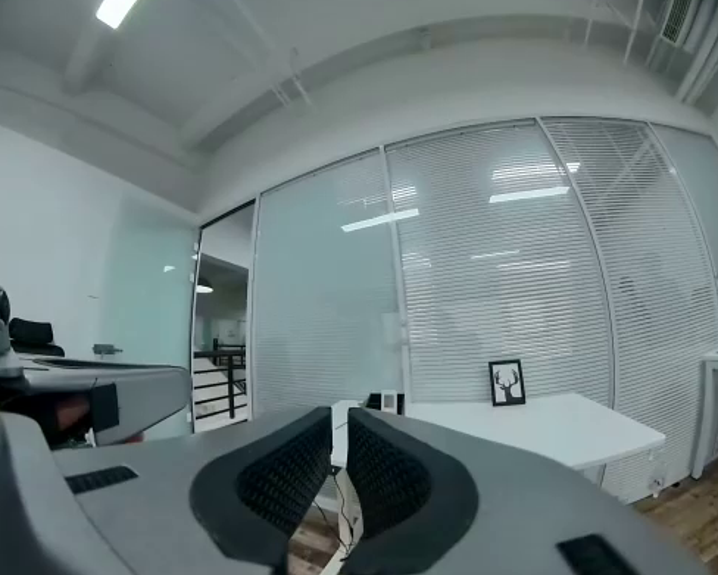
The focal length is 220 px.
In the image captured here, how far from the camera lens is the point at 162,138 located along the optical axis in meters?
1.81

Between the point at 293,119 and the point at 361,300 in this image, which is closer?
the point at 361,300

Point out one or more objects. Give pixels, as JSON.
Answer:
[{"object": "desk", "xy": [558, 425]}]

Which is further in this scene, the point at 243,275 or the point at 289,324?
the point at 243,275

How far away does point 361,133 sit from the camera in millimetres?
1542

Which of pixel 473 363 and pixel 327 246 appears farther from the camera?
pixel 327 246

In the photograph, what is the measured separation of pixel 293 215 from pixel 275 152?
33.32 inches

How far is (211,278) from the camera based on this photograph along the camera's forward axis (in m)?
2.18

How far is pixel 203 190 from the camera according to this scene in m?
2.27

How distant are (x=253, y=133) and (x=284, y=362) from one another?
2499 mm

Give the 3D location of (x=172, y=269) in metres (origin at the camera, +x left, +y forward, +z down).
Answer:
(1.865, 1.812, -0.206)

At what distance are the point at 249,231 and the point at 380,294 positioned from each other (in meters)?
1.51

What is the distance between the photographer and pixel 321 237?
147.0cm

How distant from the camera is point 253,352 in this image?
1492mm

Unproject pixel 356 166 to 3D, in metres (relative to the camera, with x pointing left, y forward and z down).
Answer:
(0.005, 1.493, -0.860)

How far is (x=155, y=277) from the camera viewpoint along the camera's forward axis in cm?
163.9

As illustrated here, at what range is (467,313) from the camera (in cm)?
107.4

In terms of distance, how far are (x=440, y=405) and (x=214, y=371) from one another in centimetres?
231.4
